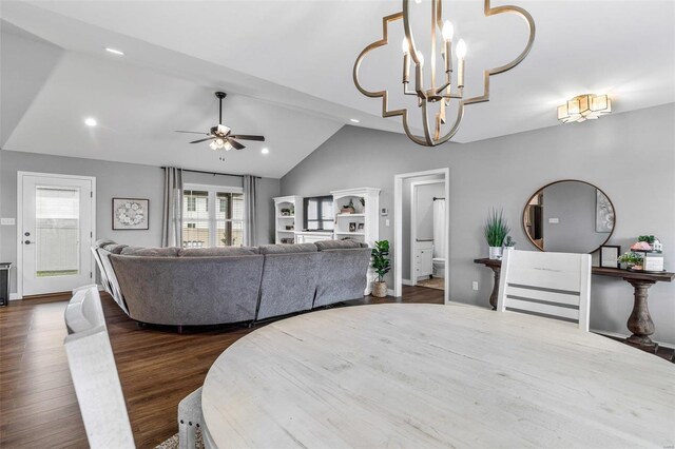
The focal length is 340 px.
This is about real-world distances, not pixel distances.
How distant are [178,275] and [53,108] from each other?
3325 millimetres

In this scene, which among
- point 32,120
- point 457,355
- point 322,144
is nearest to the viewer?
point 457,355

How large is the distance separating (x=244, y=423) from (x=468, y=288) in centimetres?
458

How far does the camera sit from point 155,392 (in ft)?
7.94

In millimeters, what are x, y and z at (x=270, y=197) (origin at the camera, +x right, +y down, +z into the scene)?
(-1643, -660, 8406)

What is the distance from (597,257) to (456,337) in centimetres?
348

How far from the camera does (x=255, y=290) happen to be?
3836 mm

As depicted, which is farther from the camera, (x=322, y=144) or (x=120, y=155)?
(x=322, y=144)

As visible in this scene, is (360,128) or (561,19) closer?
(561,19)

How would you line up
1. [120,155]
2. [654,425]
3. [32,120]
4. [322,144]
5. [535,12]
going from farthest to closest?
[322,144], [120,155], [32,120], [535,12], [654,425]

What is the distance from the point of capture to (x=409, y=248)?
263 inches

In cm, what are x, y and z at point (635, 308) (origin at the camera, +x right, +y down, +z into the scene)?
(278, 78, 320)

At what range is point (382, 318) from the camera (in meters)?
1.39

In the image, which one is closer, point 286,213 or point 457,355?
point 457,355

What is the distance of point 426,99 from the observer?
1303mm

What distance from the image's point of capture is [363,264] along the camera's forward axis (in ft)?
16.0

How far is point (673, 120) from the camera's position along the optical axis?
3.20m

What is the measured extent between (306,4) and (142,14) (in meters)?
0.97

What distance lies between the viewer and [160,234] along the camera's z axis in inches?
266

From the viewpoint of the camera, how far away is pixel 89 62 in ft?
13.4

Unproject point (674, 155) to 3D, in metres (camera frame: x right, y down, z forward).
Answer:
(3.16, -0.65, 3.21)

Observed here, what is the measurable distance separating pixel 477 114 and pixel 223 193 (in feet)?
19.1

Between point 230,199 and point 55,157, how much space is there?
3.16 meters
